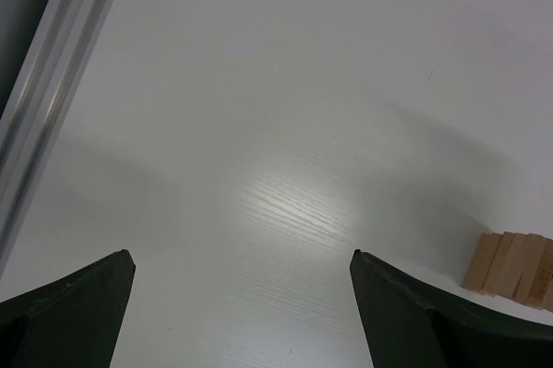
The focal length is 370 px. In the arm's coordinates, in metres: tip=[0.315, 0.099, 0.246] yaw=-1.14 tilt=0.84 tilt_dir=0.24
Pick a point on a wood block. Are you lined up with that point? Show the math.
Wood block: pixel (489, 241)
Where the gripper would land, going straight down: (200, 219)
Error right in the picture ≈ 0.346 m
Error up in the picture ≈ -0.032 m
Picture right, in the arm's axes = (cos(yaw), sin(yaw)) = (cos(-1.14), sin(-1.14)) = (0.418, -0.909)
Picture up, in the arm's axes = (-sin(yaw), cos(yaw)) = (0.909, 0.418)
Move = error right · picture right + error up · picture up = 0.346 · (0.418, -0.909) + (-0.032) · (0.909, 0.418) = (0.116, -0.328) m
Target = tip + move = (0.315, 0.099) + (0.116, -0.328) = (0.431, -0.229) m
Distance to move = √(0.116² + (-0.328)²) = 0.348 m
Lined up (within 0.02 m)? 0.348 ≥ 0.02, so no
